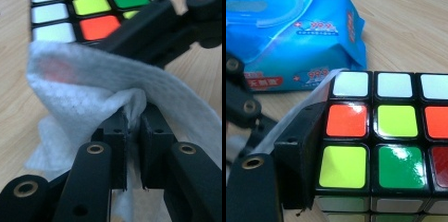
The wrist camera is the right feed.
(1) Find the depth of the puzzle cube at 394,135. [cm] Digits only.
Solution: 7.3
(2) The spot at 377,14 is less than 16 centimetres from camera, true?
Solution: no
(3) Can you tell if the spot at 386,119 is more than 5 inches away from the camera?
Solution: no
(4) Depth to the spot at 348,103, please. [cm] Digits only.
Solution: 8.4
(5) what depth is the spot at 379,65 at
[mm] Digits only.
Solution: 285
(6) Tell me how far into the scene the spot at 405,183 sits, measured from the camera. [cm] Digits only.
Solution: 6.4
